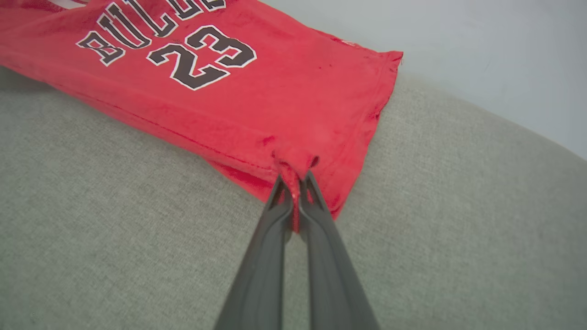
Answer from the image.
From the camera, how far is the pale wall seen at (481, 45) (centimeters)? Estimated at 34.4 cm.
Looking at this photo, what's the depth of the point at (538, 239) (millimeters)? Estimated at 176 mm.
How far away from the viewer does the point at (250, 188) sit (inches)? I'd say 6.5 in.
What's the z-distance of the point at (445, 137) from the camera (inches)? It's 8.7 in away.
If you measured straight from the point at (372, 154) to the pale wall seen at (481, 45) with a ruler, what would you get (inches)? Around 12.9 in, point to point.
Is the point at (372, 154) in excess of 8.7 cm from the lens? Yes
